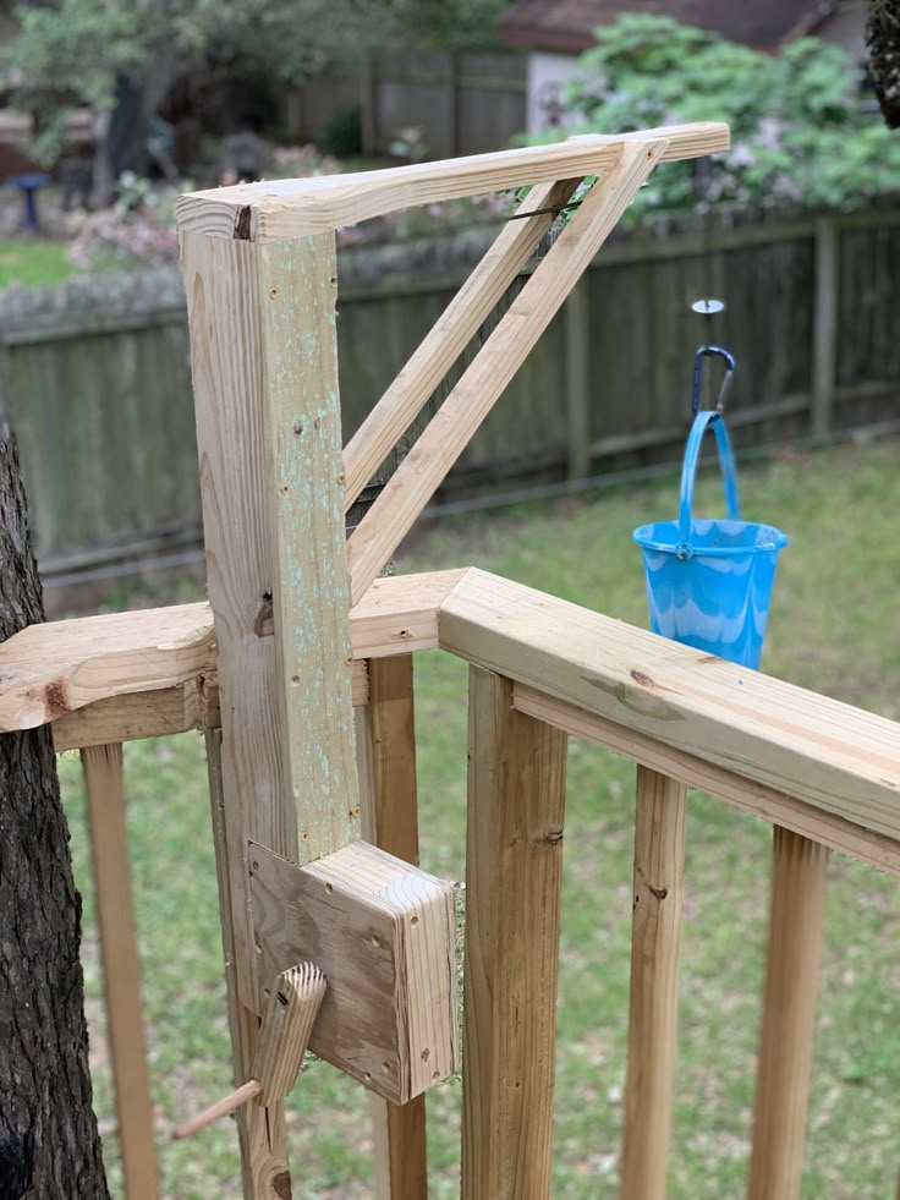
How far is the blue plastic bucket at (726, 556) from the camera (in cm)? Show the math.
Opposite edges: (715, 410), (664, 638)
Physical size ≈ 21.1 cm
Size in pixels = √((715 - 664)² + (638 - 410)²) = 234 px
Focal length ≈ 1360 px
Distance from the camera = focal length · physical size / size in pixels = 1360 · 21.1 / 234 = 122.6 cm
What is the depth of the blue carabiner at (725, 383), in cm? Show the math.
Opposite edges: (702, 346), (695, 418)
Physical size ≈ 7.0 cm
Size in pixels = √((702 - 695)² + (418 - 346)²) = 72 px
Distance from the camera = focal length · physical size / size in pixels = 1360 · 7.0 / 72 = 132.2 cm
